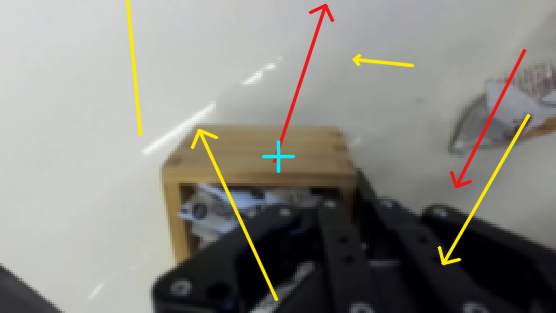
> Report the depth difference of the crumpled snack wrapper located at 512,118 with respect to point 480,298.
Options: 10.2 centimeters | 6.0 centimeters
10.2 centimeters
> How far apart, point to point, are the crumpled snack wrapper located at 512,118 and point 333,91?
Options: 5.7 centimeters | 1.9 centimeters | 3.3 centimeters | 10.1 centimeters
10.1 centimeters
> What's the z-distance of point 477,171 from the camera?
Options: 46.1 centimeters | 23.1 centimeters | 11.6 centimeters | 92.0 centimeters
23.1 centimeters
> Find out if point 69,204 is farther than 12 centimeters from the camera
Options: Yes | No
Yes
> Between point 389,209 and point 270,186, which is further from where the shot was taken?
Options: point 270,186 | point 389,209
point 270,186
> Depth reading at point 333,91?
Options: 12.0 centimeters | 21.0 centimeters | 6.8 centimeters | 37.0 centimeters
21.0 centimeters
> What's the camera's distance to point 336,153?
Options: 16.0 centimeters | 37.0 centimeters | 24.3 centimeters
16.0 centimeters
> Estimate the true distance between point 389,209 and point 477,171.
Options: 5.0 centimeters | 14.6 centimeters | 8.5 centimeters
14.6 centimeters
